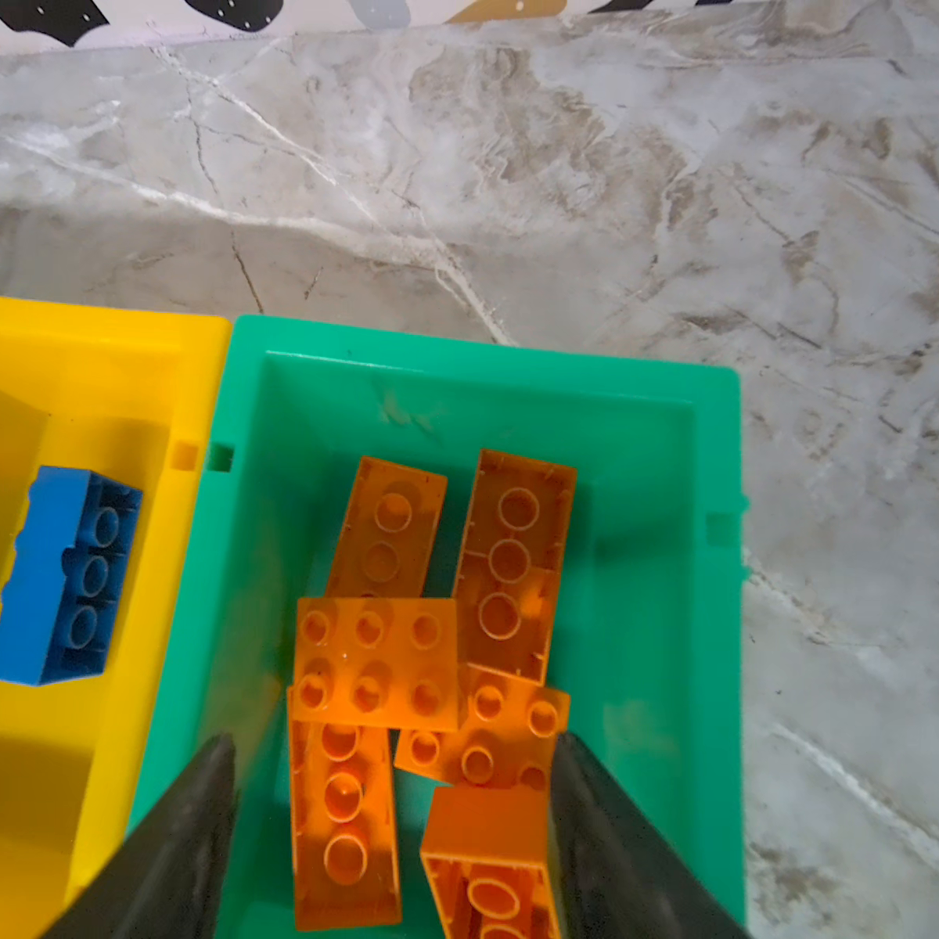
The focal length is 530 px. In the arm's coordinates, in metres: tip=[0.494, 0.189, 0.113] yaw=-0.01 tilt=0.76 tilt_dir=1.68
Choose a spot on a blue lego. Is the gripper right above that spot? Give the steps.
Blue lego: at (62, 591)
Going straight down, the gripper lands at: (416, 723)
Gap right in the image ≈ -0.118 m
Gap up in the image ≈ 0.034 m
Image right, in the arm's axes = (cos(yaw), sin(yaw)) = (cos(-0.01), sin(-0.01)) = (1.000, -0.010)
Image up, in the arm's axes = (-sin(yaw), cos(yaw)) = (0.010, 1.000)
Move = gap right × image right + gap up × image up = -0.118 × (1.000, -0.010) + 0.034 × (0.010, 1.000) = (-0.118, 0.035) m
New position = tip + move = (0.494, 0.189) + (-0.118, 0.035) = (0.376, 0.224) m
Length of the move = √((-0.118)² + 0.035²) = 0.123 m
Lined up (within 0.02 m)? 0.123 ≥ 0.02, so no
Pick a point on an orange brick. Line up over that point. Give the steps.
Orange brick: at (495, 754)
Going straight down, the gripper lands at: (416, 723)
Gap right in the image ≈ 0.022 m
Gap up in the image ≈ -0.010 m
Image right, in the arm's axes = (cos(yaw), sin(yaw)) = (cos(-0.01), sin(-0.01)) = (1.000, -0.010)
Image up, in the arm's axes = (-sin(yaw), cos(yaw)) = (0.010, 1.000)
Move = gap right × image right + gap up × image up = 0.022 × (1.000, -0.010) + (-0.010) × (0.010, 1.000) = (0.022, -0.010) m
New position = tip + move = (0.494, 0.189) + (0.022, -0.010) = (0.516, 0.179) m
Length of the move = √(0.022² + (-0.010)²) = 0.024 m
Lined up to begin with (within 0.02 m)? 0.024 ≥ 0.02, so no
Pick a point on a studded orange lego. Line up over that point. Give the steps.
Studded orange lego: at (386, 542)
Going straight down, the gripper lands at: (416, 723)
Gap right in the image ≈ -0.011 m
Gap up in the image ≈ 0.049 m
Image right, in the arm's axes = (cos(yaw), sin(yaw)) = (cos(-0.01), sin(-0.01)) = (1.000, -0.010)
Image up, in the arm's axes = (-sin(yaw), cos(yaw)) = (0.010, 1.000)
Move = gap right × image right + gap up × image up = -0.011 × (1.000, -0.010) + 0.049 × (0.010, 1.000) = (-0.011, 0.049) m
New position = tip + move = (0.494, 0.189) + (-0.011, 0.049) = (0.483, 0.238) m
Length of the move = √((-0.011)² + 0.049²) = 0.050 m
Lined up to begin with (within 0.02 m)? 0.050 ≥ 0.02, so no
